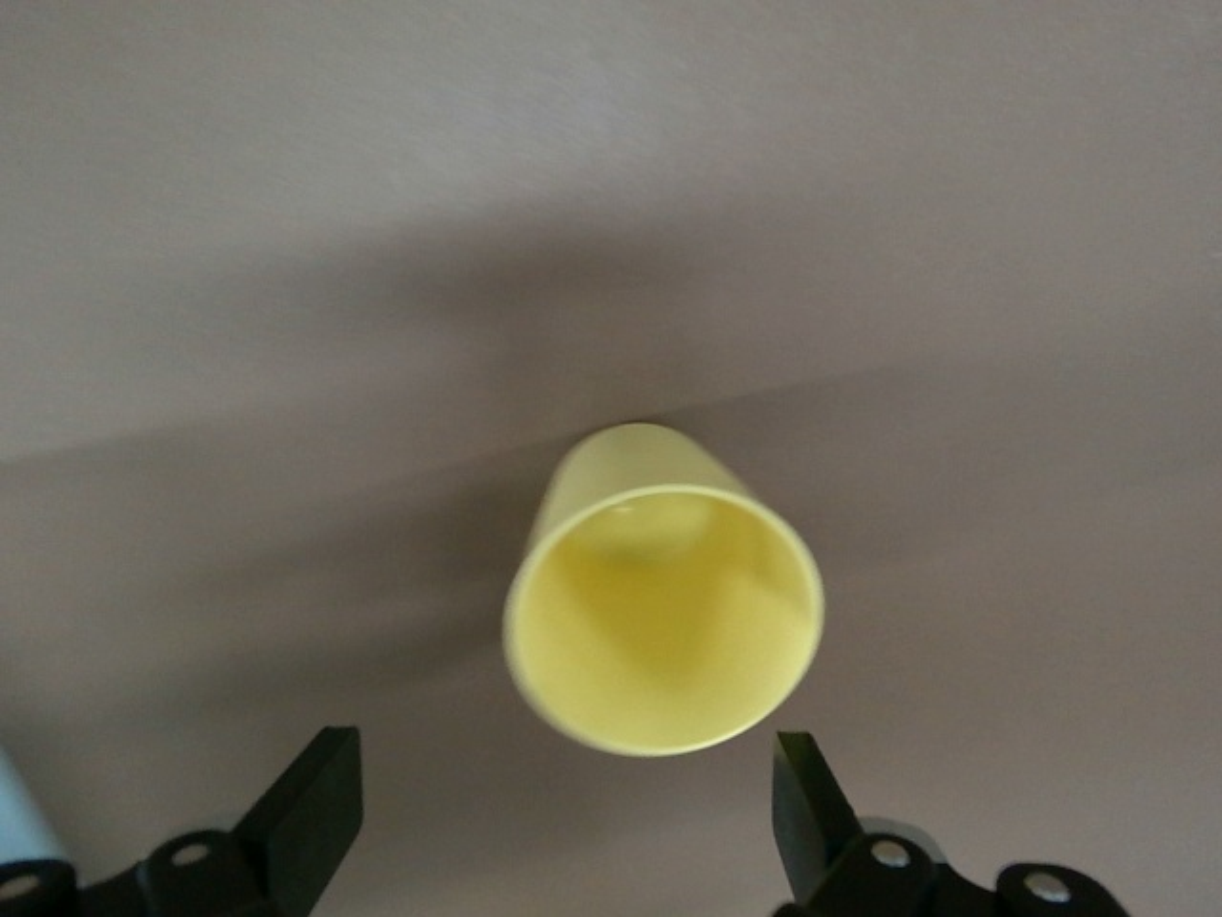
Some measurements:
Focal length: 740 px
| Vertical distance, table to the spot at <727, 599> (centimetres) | 4 |
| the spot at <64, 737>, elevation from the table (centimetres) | 0 |
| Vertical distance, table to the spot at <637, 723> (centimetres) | 7 |
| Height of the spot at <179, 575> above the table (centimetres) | 0 |
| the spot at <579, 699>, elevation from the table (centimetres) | 7 |
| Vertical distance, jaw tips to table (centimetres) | 11 |
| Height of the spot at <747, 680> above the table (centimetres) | 7 |
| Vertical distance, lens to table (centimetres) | 24 |
